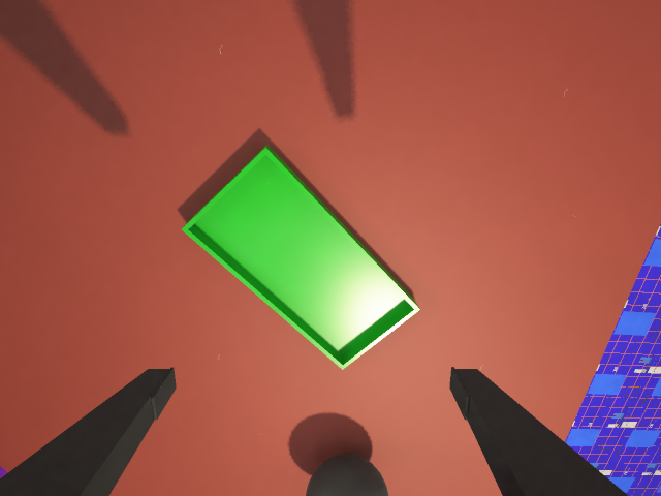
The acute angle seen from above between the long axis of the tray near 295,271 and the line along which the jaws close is 48°.
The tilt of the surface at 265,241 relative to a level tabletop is 0°.
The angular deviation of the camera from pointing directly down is 23°.
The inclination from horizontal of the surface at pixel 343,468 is 84°.
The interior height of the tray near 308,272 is 0.8 cm.
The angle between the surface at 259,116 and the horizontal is 0°.
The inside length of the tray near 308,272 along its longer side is 12.3 cm.
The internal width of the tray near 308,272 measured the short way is 5.7 cm.
